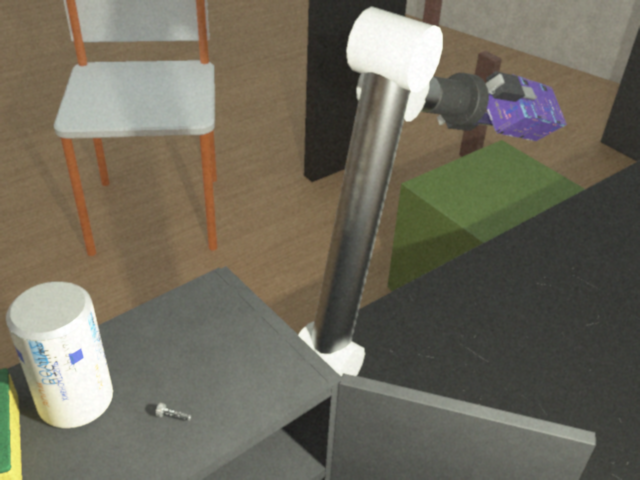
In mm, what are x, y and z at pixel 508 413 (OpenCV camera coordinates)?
(175, 161, 656)

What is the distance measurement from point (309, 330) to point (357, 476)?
8.54 inches

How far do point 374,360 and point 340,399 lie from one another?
1.318 feet

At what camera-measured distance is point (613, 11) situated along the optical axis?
10.307ft

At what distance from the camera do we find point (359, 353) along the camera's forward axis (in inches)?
36.27

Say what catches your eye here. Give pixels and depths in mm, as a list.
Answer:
- bolt (163, 411): 634 mm
- can (61, 353): 563 mm

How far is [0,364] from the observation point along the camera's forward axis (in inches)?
73.95

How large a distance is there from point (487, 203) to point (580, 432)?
4.112 feet

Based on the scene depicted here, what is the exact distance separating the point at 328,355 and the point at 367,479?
0.18m

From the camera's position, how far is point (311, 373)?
26.91 inches

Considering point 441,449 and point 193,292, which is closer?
point 441,449

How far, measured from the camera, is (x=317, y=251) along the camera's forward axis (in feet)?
7.48

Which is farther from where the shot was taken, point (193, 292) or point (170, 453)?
point (193, 292)

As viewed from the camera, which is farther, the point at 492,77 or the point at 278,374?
the point at 492,77

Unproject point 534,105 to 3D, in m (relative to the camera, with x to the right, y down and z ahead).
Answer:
(0.344, -0.216, 1.133)

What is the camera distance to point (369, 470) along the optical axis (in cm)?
75.2

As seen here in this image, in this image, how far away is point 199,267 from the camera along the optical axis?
7.220 feet

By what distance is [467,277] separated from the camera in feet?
4.07
